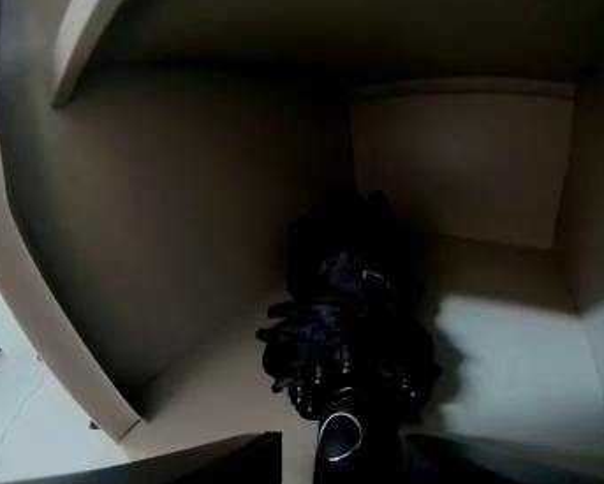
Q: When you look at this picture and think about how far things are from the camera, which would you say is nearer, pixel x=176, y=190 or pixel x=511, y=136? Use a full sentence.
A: Of pixel x=176, y=190 and pixel x=511, y=136, the lower depth value goes to pixel x=176, y=190.
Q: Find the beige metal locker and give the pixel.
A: x=464, y=187
